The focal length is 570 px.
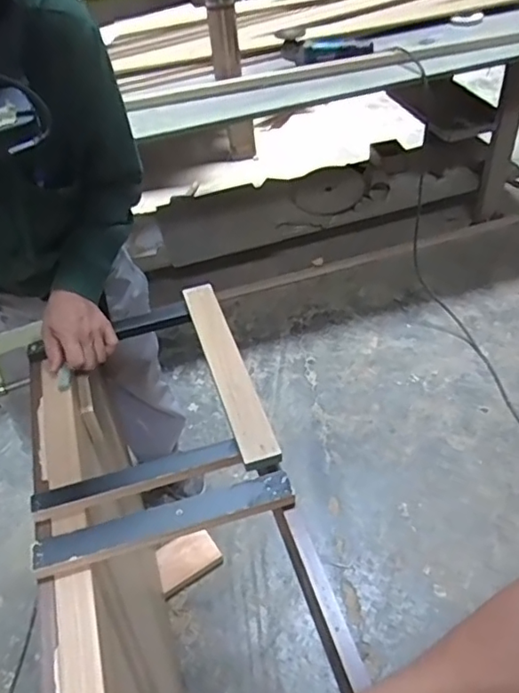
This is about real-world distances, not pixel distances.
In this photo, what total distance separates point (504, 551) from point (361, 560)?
346mm

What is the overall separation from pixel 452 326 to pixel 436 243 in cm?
45.0

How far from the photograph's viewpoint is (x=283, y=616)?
1.321 metres

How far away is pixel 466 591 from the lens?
132.7 centimetres

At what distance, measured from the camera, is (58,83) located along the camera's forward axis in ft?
2.381

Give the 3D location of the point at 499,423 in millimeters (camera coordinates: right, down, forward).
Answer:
(673, 216, 1630)

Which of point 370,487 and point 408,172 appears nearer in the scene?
point 370,487

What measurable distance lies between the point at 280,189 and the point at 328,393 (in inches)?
37.18

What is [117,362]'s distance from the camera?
1.276 metres

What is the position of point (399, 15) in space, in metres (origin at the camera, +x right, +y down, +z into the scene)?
(0.420, -0.995, 1.791)

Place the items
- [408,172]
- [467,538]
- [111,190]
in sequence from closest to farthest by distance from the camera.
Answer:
[111,190] → [467,538] → [408,172]

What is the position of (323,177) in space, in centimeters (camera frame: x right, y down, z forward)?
(24.7, -65.2, 225.9)

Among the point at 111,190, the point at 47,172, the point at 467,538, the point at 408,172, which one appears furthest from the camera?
the point at 408,172

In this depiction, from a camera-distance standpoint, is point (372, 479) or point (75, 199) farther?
point (372, 479)

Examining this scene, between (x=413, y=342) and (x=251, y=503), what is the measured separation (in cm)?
135.2

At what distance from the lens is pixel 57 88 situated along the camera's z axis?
727 millimetres

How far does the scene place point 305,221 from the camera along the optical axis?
2.139 m

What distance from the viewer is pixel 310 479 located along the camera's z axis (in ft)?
5.044

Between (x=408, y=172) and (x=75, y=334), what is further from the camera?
(x=408, y=172)

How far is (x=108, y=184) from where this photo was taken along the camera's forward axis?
2.755ft

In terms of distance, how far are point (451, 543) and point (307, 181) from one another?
1.441 meters

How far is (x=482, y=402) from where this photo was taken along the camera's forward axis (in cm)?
169.3

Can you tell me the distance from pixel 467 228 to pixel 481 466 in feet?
3.435
